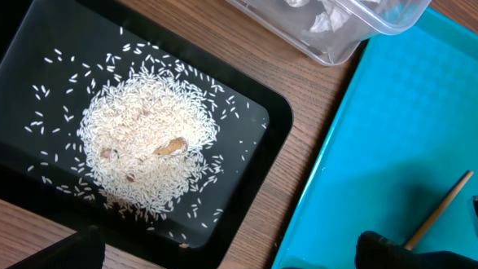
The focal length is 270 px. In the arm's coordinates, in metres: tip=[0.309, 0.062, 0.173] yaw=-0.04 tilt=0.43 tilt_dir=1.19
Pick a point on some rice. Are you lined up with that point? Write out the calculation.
Rice: pixel (150, 111)
Where the gripper would land: (203, 171)
Gap right in the image ≈ -0.052 m
Gap up in the image ≈ 0.058 m
Image right, in the arm's axes = (cos(yaw), sin(yaw)) = (cos(-0.04), sin(-0.04)) = (0.999, -0.040)
Image up, in the arm's axes = (-sin(yaw), cos(yaw)) = (0.040, 0.999)
Move = gap right * image right + gap up * image up = -0.052 * (0.999, -0.040) + 0.058 * (0.040, 0.999) = (-0.050, 0.060) m
Goal = tip + move = (0.309, 0.062) + (-0.050, 0.060) = (0.259, 0.122) m
Length of the move = sqrt((-0.050)^2 + 0.060^2) = 0.078 m
Lined up (within 0.02 m)? 0.078 >= 0.02, so no
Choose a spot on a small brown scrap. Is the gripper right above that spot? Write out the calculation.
Small brown scrap: pixel (177, 143)
Where the gripper would land: (203, 171)
Gap right in the image ≈ -0.026 m
Gap up in the image ≈ 0.027 m
Image right, in the arm's axes = (cos(yaw), sin(yaw)) = (cos(-0.04), sin(-0.04)) = (0.999, -0.040)
Image up, in the arm's axes = (-sin(yaw), cos(yaw)) = (0.040, 0.999)
Move = gap right * image right + gap up * image up = -0.026 * (0.999, -0.040) + 0.027 * (0.040, 0.999) = (-0.025, 0.028) m
Goal = tip + move = (0.309, 0.062) + (-0.025, 0.028) = (0.284, 0.090) m
Length of the move = sqrt((-0.025)^2 + 0.028^2) = 0.038 m
Lined up (within 0.02 m)? 0.038 >= 0.02, so no
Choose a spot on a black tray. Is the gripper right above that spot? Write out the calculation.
Black tray: pixel (70, 25)
Where the gripper would land: (203, 171)
Gap right in the image ≈ -0.124 m
Gap up in the image ≈ 0.135 m
Image right, in the arm's axes = (cos(yaw), sin(yaw)) = (cos(-0.04), sin(-0.04)) = (0.999, -0.040)
Image up, in the arm's axes = (-sin(yaw), cos(yaw)) = (0.040, 0.999)
Move = gap right * image right + gap up * image up = -0.124 * (0.999, -0.040) + 0.135 * (0.040, 0.999) = (-0.118, 0.140) m
Goal = tip + move = (0.309, 0.062) + (-0.118, 0.140) = (0.191, 0.202) m
Length of the move = sqrt((-0.118)^2 + 0.140^2) = 0.183 m
Lined up (within 0.02 m)? 0.183 >= 0.02, so no
